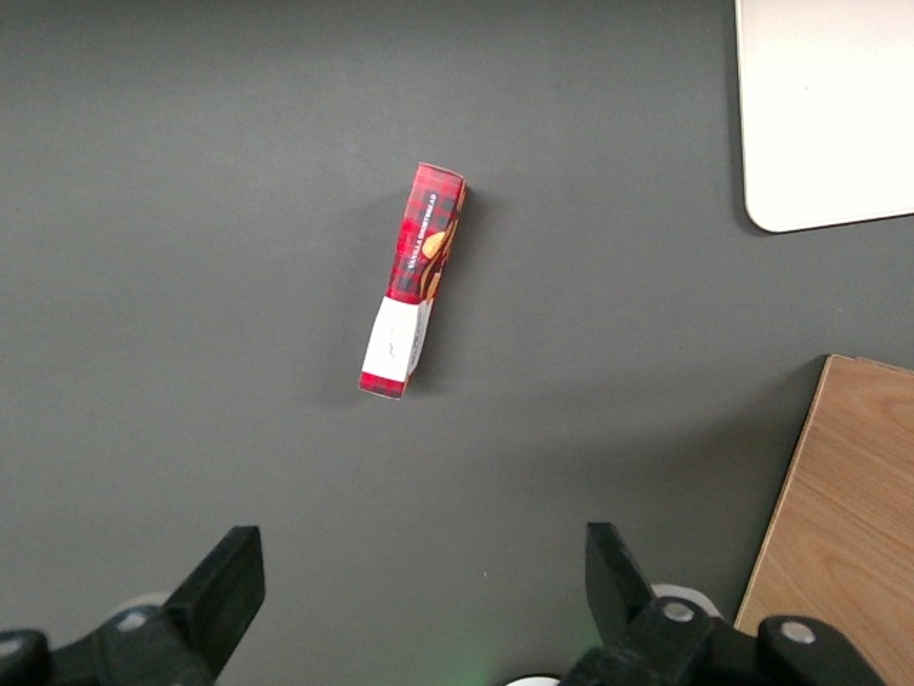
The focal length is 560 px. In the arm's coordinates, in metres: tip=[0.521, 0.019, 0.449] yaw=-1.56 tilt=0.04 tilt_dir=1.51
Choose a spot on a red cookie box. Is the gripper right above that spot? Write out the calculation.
Red cookie box: pixel (413, 279)
Going straight down, the gripper lands at: (464, 332)
Error right in the image ≈ -0.041 m
Error up in the image ≈ 0.060 m
Image right, in the arm's axes = (cos(yaw), sin(yaw)) = (cos(-1.56), sin(-1.56)) = (0.011, -1.000)
Image up, in the arm's axes = (-sin(yaw), cos(yaw)) = (1.000, 0.011)
Move = error right · image right + error up · image up = -0.041 · (0.011, -1.000) + 0.060 · (1.000, 0.011) = (0.060, 0.042) m
Goal = tip + move = (0.521, 0.019) + (0.060, 0.042) = (0.581, 0.061) m
Length of the move = √(0.060² + 0.042²) = 0.073 m
Lined up (within 0.02 m)? 0.073 ≥ 0.02, so no
